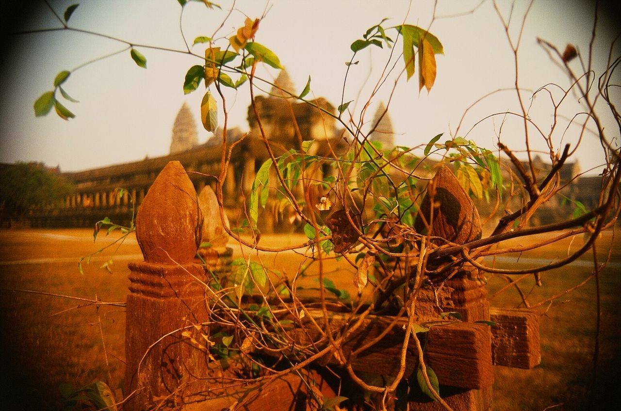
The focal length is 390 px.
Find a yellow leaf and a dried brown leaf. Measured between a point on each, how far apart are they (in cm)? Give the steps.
Yellow leaf: at (426, 65), depth ≈ 67.7 cm
Dried brown leaf: at (341, 231), depth ≈ 86.0 cm
Gap across the image ≈ 32.7 cm
Depth gap = 86.0 - 67.7 = 18.3 cm
Distance = √(gap across the image² + depth gap²) = √(32.7² + 18.3²) = 37.5 cm
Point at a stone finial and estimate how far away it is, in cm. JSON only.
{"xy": [170, 218], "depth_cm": 91.3}
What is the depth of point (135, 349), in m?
0.905
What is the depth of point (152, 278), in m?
0.893
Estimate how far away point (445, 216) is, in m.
0.883
